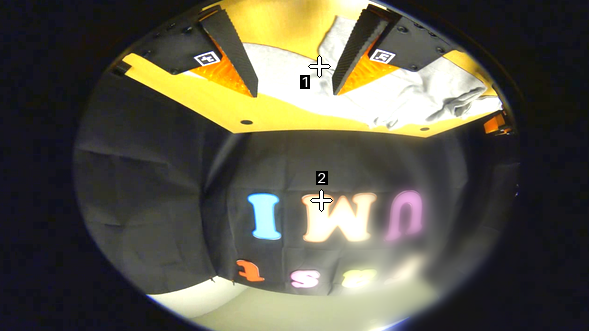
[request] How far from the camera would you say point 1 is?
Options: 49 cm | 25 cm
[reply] 25 cm
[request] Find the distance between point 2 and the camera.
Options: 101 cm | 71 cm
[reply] 71 cm
